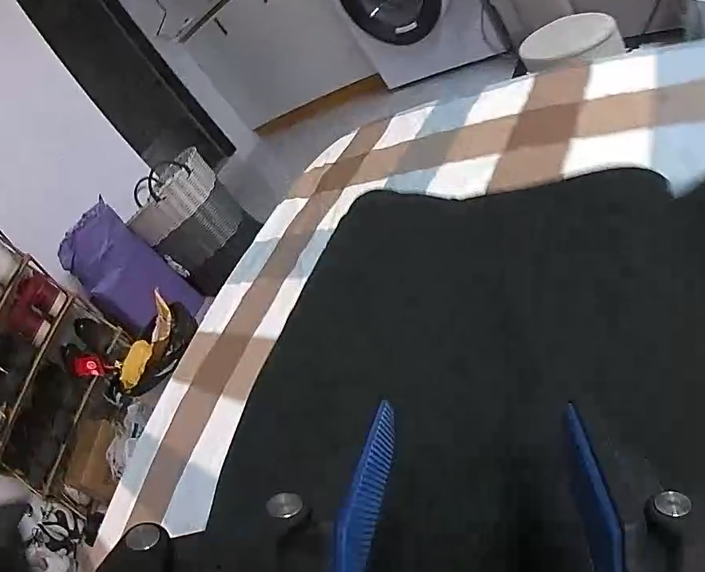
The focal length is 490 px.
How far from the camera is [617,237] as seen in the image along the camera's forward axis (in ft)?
0.826

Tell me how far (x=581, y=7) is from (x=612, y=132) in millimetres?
1351

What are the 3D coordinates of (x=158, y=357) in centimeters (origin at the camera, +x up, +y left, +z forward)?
(-16.7, 48.4, 113.5)

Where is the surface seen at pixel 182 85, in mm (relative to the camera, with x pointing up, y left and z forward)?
(1255, 1152, 2855)

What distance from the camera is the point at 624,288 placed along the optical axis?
0.229 meters

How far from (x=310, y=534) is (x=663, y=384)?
0.611ft

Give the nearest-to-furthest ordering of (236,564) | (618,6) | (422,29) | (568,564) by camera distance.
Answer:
1. (236,564)
2. (568,564)
3. (618,6)
4. (422,29)

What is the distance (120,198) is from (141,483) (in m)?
1.766

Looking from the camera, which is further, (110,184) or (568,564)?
(110,184)

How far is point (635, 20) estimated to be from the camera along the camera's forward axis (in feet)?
4.036

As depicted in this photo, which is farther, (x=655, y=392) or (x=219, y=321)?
(x=219, y=321)

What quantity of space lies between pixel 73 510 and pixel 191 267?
0.990 meters

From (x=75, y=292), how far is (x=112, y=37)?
183.6cm

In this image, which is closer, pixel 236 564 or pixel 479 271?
pixel 236 564

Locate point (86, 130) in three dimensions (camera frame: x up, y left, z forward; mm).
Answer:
(636, 1161, 1791)

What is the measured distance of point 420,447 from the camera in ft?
0.777

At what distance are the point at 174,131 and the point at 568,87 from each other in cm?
295.7

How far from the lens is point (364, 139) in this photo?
643 millimetres

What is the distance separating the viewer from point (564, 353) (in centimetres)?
22.8

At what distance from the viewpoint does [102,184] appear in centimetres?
186.0

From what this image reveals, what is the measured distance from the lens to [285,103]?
282.4 centimetres

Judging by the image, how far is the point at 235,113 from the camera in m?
3.076

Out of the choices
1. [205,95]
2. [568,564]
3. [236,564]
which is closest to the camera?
[236,564]
